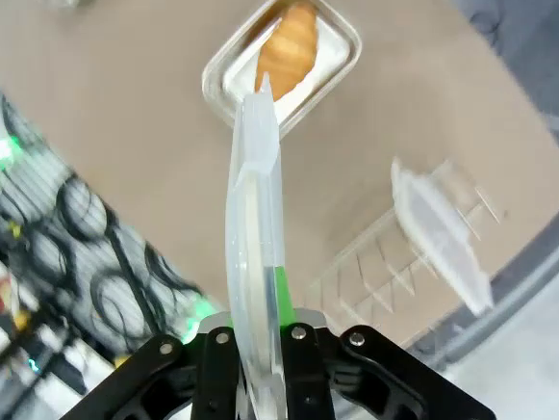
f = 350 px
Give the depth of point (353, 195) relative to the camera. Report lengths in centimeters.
50.1 cm
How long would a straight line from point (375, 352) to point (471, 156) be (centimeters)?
44.9 cm
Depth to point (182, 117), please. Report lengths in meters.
0.501 m
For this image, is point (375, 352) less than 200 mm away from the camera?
yep
